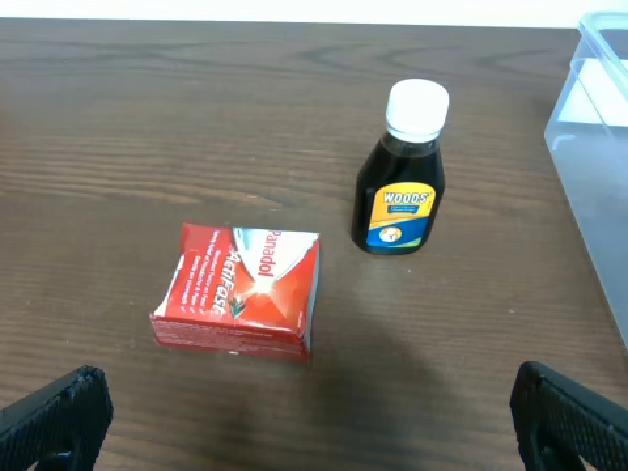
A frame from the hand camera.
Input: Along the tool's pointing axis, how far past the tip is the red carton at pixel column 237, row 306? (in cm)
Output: 11.2cm
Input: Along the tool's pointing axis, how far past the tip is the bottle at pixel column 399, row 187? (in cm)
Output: 15.9cm
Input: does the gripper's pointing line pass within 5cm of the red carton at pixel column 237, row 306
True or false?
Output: False
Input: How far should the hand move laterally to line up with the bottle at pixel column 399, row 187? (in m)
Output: Right: 0.057m
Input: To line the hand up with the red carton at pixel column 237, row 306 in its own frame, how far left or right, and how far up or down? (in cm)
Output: Left: 3.2cm, then down: 5.8cm
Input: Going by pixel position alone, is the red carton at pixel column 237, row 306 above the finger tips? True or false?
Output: True
